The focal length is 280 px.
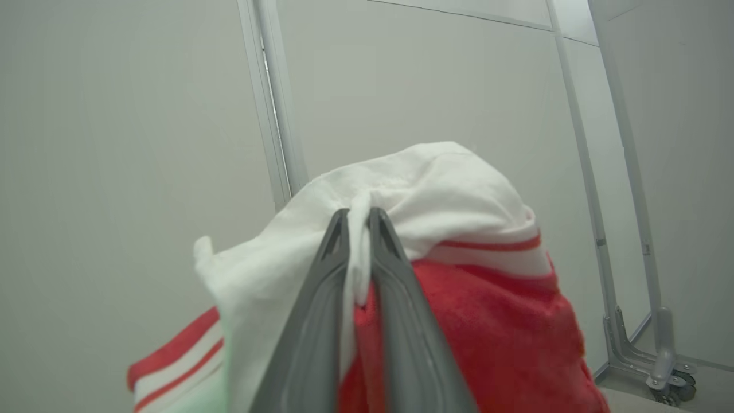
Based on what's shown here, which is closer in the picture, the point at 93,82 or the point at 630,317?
the point at 93,82

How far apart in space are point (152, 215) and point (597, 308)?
130.2cm

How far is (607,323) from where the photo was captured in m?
0.960

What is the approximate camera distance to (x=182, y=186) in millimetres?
459

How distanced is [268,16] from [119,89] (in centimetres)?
29.7

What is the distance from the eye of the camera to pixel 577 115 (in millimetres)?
960

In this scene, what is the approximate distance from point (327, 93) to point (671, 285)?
114.6 cm

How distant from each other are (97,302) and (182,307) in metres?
0.111

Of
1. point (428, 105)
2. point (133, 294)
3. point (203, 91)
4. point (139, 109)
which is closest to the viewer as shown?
point (133, 294)

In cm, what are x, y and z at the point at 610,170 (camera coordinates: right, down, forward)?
(91.3, -10.6, 101.4)

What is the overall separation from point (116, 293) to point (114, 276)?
0.025 metres

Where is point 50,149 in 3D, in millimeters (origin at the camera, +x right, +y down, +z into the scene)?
(-459, -72, 386)

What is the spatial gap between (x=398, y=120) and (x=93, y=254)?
23.44 inches

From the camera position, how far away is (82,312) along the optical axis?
37.4 cm

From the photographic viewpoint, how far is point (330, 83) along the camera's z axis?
58.2 cm

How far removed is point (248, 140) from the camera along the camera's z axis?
517 millimetres

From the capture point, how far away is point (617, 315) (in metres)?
0.952

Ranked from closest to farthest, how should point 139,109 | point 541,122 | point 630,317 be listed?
point 139,109, point 541,122, point 630,317

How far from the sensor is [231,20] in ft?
1.720

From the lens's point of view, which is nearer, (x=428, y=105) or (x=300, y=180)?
(x=300, y=180)

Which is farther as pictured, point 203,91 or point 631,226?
point 631,226

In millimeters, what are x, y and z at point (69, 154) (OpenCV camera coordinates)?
(-438, -67, 396)

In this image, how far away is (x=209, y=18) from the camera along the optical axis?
0.507 metres
